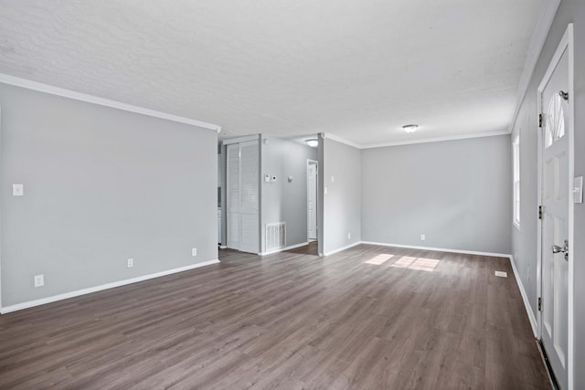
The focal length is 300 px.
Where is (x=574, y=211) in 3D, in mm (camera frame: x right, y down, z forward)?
(1466, 86, 1548)

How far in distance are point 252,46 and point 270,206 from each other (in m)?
4.19

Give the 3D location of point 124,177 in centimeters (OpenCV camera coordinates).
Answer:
(-234, -24, 416)

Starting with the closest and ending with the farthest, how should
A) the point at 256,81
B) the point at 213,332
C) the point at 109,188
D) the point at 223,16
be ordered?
the point at 223,16, the point at 213,332, the point at 256,81, the point at 109,188

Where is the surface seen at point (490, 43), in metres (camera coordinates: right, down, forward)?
(1.65, -1.26, 2.48)

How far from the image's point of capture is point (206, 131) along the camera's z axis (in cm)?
528

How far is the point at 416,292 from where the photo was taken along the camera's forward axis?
3840mm

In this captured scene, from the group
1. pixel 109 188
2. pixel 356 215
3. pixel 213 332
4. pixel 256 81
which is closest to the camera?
pixel 213 332

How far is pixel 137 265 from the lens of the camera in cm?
432

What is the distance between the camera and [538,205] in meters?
2.53

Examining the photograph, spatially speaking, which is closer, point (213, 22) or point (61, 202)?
point (213, 22)

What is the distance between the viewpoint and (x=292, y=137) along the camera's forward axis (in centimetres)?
660

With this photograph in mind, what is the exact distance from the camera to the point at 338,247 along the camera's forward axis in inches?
259

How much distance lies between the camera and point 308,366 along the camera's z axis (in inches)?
86.4

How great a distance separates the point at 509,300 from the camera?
11.7 feet

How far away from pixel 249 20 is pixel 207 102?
82.0 inches

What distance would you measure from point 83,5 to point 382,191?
6.52m

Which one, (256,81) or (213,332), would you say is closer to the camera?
(213,332)

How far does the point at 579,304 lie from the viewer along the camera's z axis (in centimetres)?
144

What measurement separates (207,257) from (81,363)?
3114 mm

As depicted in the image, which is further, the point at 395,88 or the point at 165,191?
the point at 165,191

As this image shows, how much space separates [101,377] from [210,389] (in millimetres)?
810

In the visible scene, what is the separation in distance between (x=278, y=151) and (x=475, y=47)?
14.8ft
